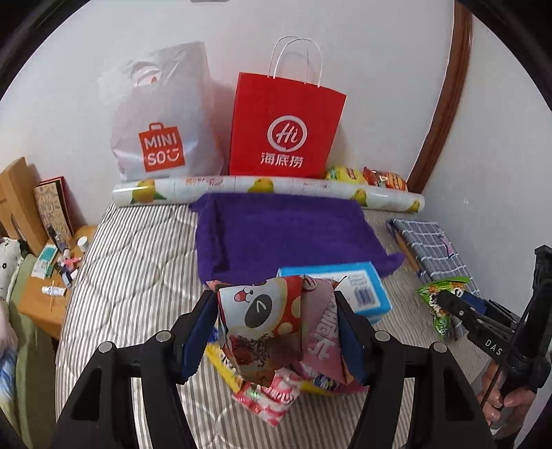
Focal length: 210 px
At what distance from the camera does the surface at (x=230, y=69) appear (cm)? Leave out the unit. 36.9
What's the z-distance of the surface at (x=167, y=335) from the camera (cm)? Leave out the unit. 6.8
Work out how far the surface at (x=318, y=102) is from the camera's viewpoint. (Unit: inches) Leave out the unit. 14.3
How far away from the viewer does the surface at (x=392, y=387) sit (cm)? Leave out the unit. 4.3
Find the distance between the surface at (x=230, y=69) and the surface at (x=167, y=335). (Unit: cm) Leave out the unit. 53.1
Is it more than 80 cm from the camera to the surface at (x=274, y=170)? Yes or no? no
